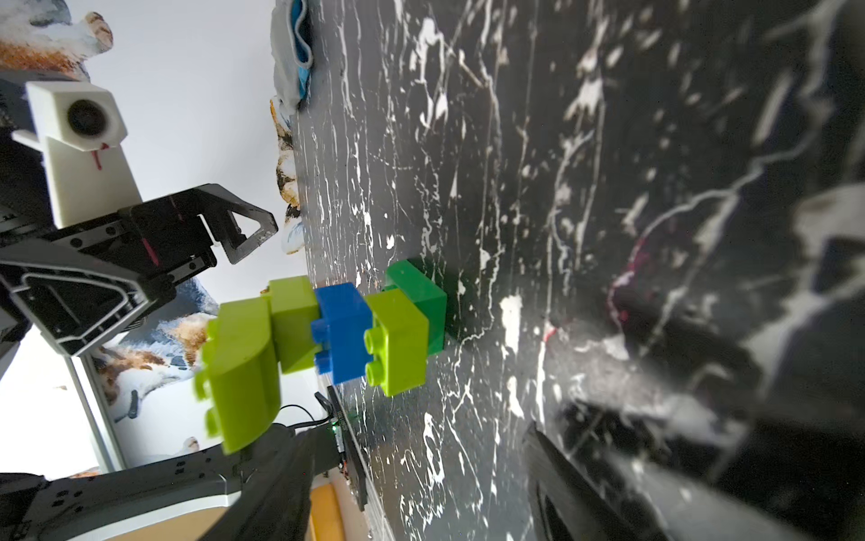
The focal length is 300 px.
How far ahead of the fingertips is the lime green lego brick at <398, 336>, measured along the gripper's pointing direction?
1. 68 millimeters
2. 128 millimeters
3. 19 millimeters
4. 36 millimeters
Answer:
4
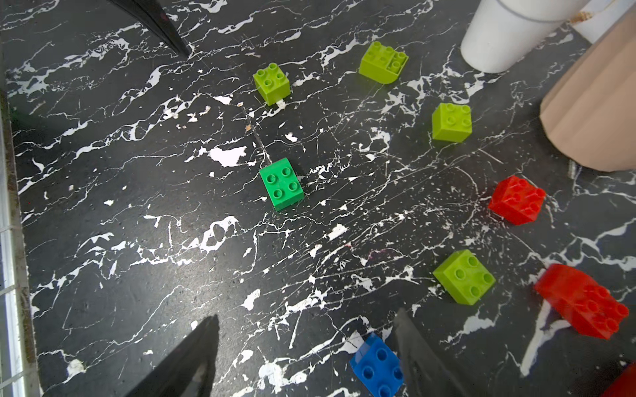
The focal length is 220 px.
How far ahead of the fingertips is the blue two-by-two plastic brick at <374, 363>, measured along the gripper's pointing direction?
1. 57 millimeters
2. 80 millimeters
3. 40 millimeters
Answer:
3
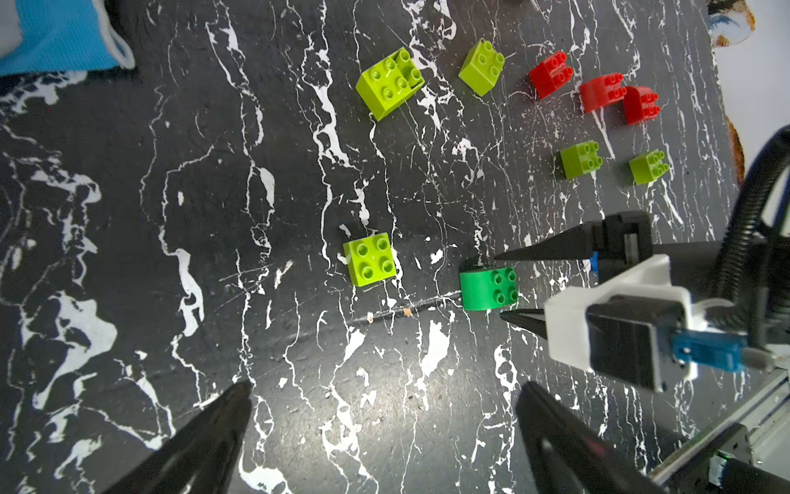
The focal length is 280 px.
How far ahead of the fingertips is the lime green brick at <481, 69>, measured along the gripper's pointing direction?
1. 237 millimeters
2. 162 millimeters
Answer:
1
